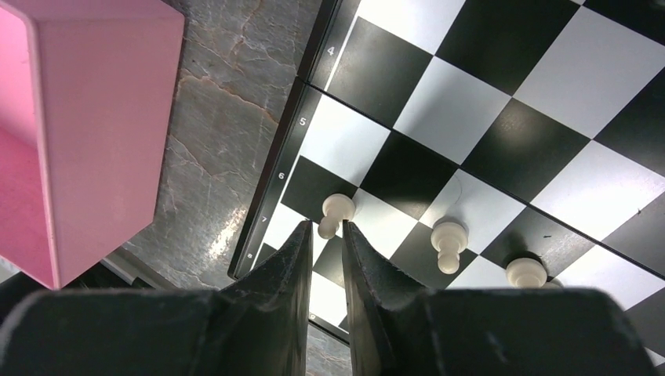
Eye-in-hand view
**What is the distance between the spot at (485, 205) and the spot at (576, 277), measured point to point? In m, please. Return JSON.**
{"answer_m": 0.051}

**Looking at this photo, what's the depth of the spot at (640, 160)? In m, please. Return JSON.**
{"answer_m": 0.117}

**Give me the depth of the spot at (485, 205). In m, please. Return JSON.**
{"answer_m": 0.142}

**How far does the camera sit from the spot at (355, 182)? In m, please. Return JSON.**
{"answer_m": 0.157}

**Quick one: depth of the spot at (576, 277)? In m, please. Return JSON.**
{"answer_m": 0.144}

